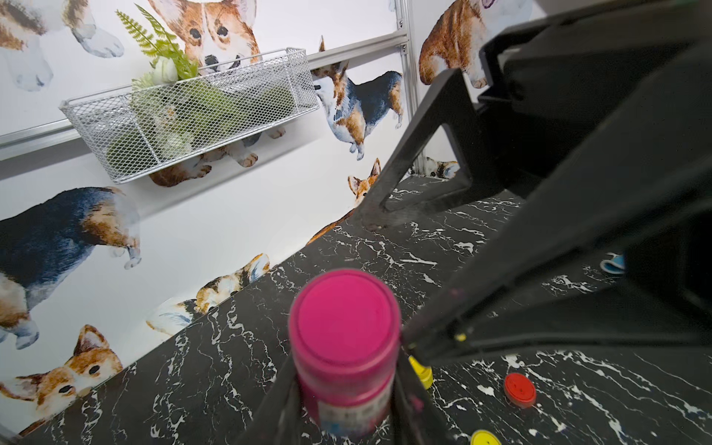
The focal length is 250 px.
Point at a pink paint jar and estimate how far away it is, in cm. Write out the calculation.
Pixel: (345, 316)
Endpoints: (291, 349), (396, 356)
Apparent size = sqrt((396 - 291)^2 + (356 - 349)^2) = 105 px
Actual size ≈ 2.7 cm
Distance from the camera = focal length * actual size / apparent size = 250 * 2.7 / 105 = 6.4 cm
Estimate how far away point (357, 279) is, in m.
0.077
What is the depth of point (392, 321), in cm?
6.7
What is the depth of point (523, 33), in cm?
9.5
